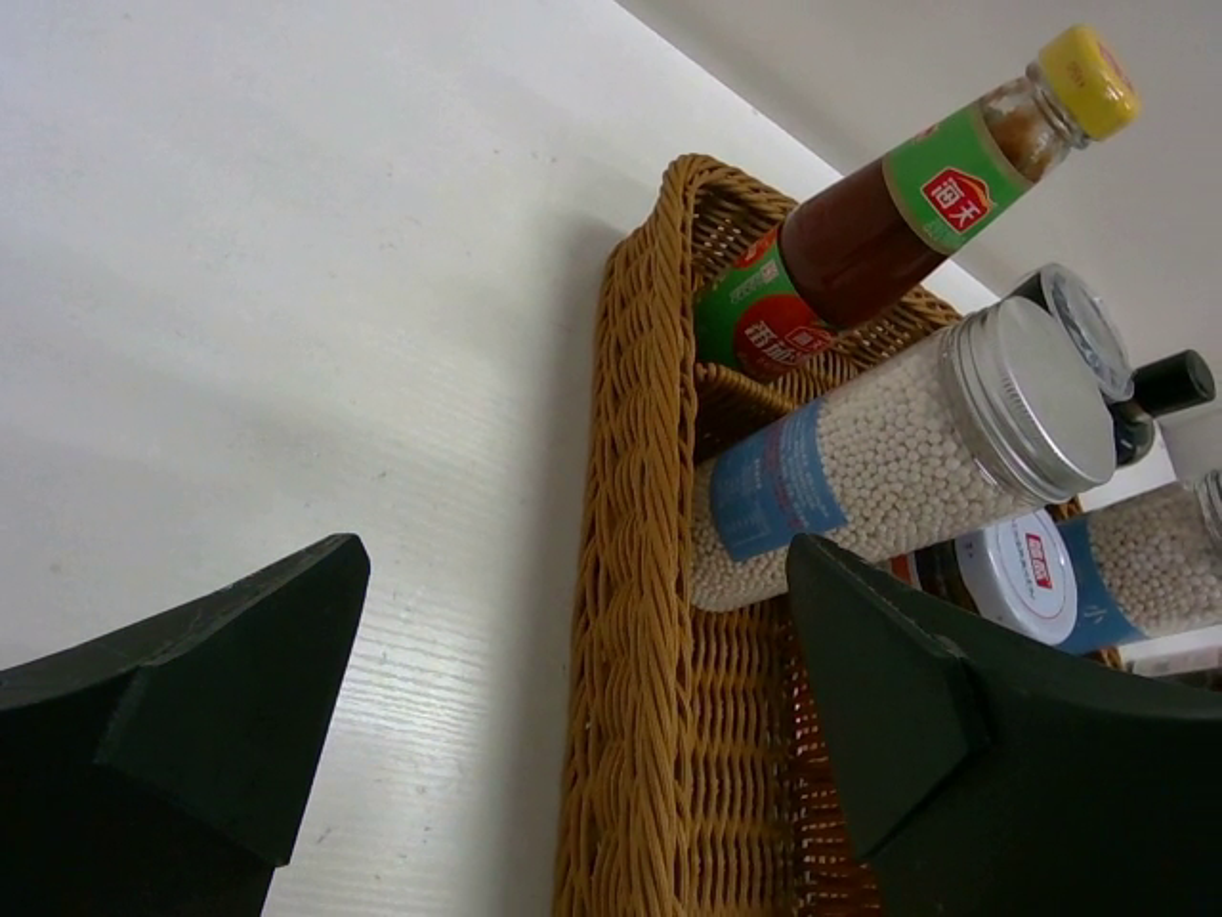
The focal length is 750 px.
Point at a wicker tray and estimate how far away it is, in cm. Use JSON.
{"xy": [753, 841], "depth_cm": 27.1}
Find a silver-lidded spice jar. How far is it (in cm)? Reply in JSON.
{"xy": [978, 428], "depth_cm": 19.4}
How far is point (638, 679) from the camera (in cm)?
22.1
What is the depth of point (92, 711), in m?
0.071
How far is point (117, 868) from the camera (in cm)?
7.5
